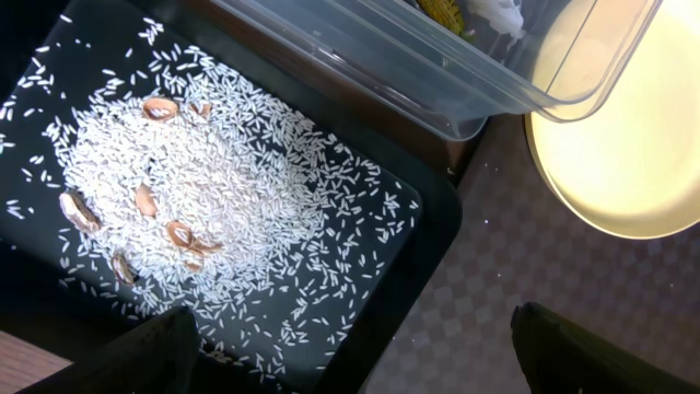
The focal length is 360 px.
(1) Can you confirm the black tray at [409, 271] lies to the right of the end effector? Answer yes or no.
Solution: Yes.
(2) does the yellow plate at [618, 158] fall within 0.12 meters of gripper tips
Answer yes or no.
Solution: No.
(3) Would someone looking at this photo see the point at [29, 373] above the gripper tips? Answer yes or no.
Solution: No.
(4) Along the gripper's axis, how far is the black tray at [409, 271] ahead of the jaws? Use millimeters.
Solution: About 118 millimeters along the axis.
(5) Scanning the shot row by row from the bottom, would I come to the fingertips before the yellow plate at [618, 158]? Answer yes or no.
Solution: Yes.
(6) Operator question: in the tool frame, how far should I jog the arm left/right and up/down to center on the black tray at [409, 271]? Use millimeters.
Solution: It's 38 millimeters to the right and 75 millimeters down.
